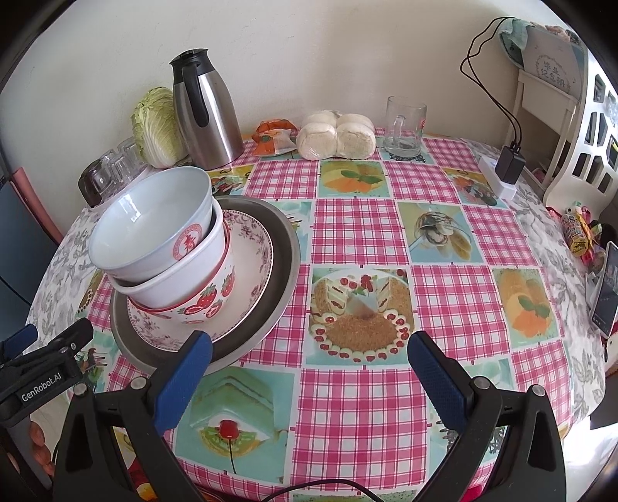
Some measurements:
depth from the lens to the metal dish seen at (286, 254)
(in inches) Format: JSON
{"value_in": 8.9}
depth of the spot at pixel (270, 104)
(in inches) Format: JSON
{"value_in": 20.2}
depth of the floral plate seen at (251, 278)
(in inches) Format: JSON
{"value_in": 9.6}
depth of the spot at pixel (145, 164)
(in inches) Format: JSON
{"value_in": 20.3}
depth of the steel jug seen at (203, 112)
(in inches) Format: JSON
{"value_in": 12.7}
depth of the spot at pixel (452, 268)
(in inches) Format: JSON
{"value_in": 10.4}
